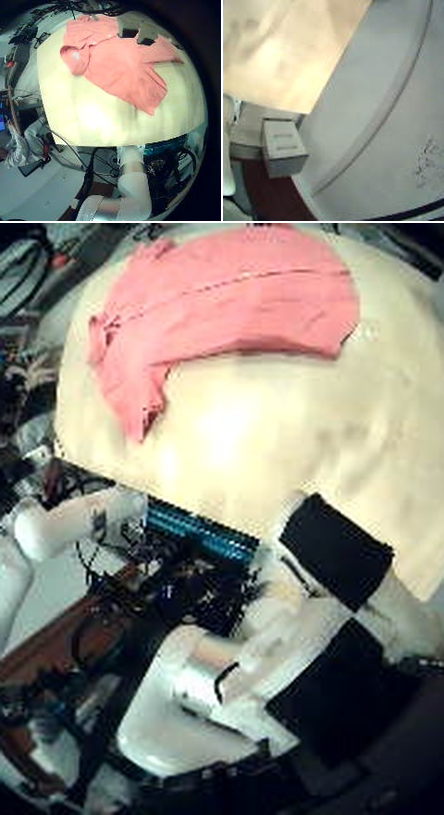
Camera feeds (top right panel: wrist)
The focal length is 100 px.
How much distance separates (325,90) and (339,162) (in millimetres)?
711

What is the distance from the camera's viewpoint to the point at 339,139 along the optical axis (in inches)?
37.84

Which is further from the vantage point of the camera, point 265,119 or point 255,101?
point 265,119

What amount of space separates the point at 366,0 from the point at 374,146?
862 mm

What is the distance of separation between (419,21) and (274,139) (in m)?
1.66

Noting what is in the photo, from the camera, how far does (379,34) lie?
0.66 meters

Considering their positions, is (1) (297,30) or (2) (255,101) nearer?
(1) (297,30)

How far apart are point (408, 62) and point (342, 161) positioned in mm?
937

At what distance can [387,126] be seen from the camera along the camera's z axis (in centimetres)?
68.0

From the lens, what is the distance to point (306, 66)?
0.33 meters

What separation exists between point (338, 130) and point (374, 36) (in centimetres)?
88.2

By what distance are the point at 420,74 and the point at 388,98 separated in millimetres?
264

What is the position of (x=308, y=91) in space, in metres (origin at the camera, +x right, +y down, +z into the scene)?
(-0.096, -0.070, 0.406)

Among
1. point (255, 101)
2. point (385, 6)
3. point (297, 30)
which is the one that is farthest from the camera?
point (385, 6)

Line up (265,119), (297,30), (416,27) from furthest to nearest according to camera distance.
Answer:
(265,119) → (416,27) → (297,30)

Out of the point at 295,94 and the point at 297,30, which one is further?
the point at 295,94

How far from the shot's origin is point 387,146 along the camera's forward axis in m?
0.68

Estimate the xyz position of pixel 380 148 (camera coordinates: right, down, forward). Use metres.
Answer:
(0.312, 0.284, 0.713)

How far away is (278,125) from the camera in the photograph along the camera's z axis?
47.40 inches

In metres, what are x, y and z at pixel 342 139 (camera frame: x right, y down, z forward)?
(0.076, 0.250, 0.941)

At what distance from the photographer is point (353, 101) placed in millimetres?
863

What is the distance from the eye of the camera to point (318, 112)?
116.0cm

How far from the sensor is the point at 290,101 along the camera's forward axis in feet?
1.28
